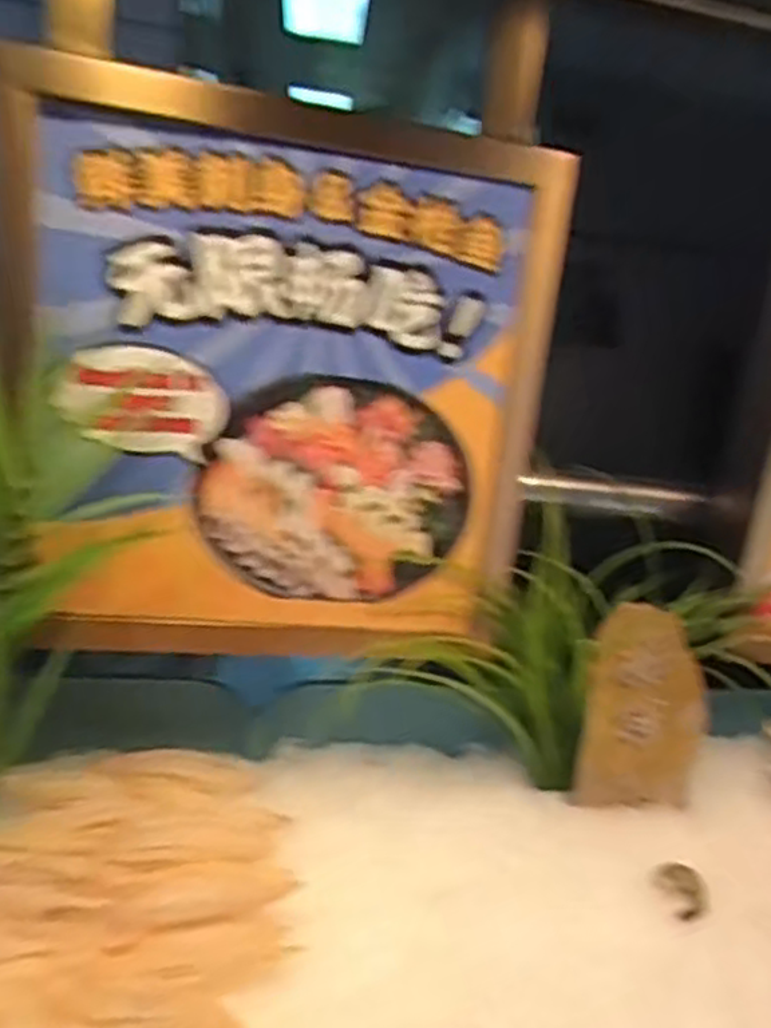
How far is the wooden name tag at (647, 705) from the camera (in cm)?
70.2
